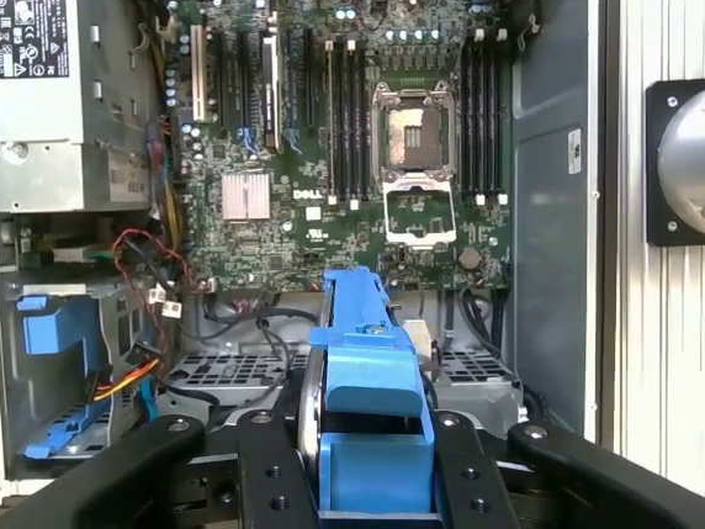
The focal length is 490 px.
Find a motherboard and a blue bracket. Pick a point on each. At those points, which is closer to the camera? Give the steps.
Motherboard: pixel (339, 106), depth ≈ 45.4 cm
Blue bracket: pixel (375, 474), depth ≈ 9.8 cm
Compare the depths: 9.8 < 45.4
Closer to the camera: blue bracket
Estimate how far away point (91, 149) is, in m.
0.331
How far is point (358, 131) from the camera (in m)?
0.455
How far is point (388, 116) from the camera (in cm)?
45.4
